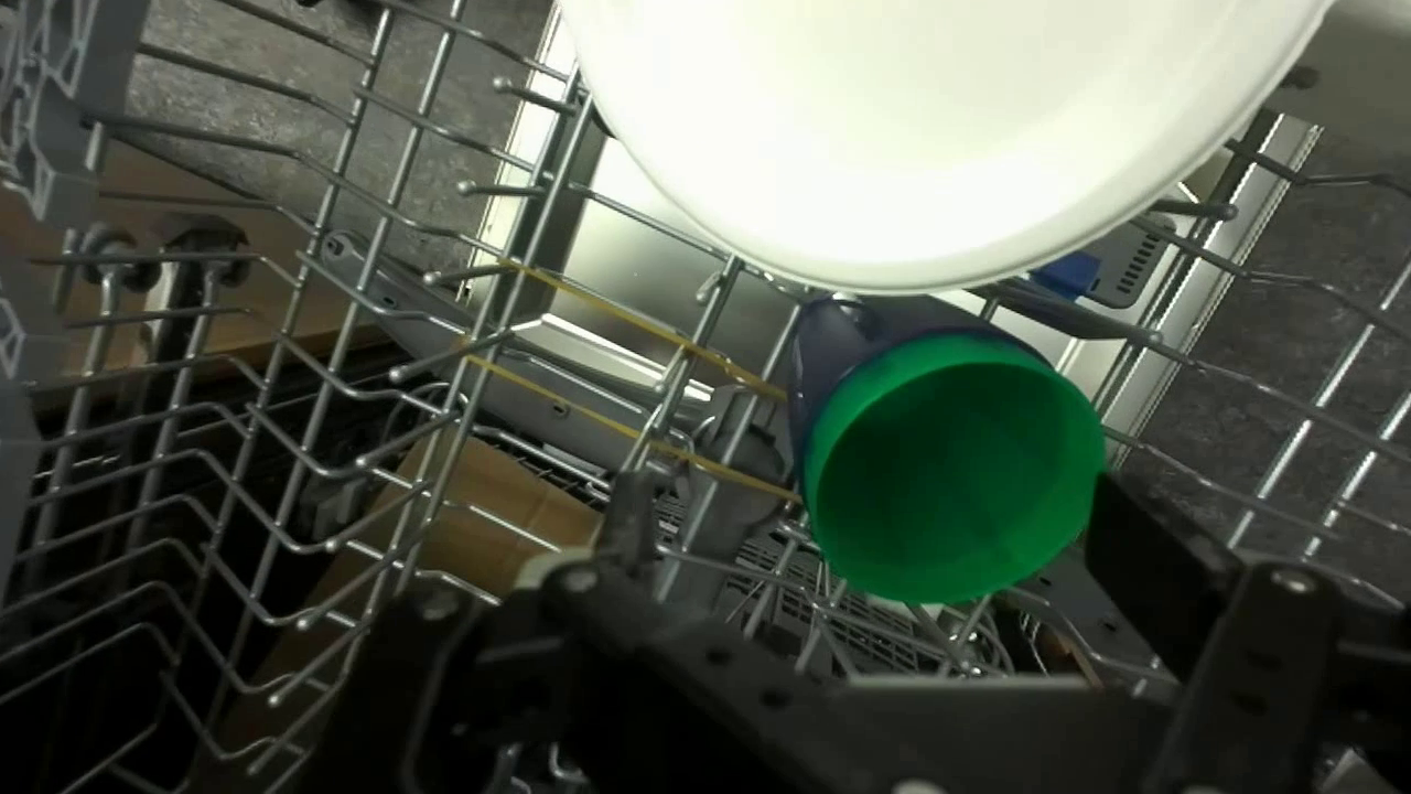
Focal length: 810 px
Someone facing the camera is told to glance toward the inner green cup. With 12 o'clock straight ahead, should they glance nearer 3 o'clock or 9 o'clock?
9 o'clock
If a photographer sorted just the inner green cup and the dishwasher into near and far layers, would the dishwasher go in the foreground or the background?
the foreground
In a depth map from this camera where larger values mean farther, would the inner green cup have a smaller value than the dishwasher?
no
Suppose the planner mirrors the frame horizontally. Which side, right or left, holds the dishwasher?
left
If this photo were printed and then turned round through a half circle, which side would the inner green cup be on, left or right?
left
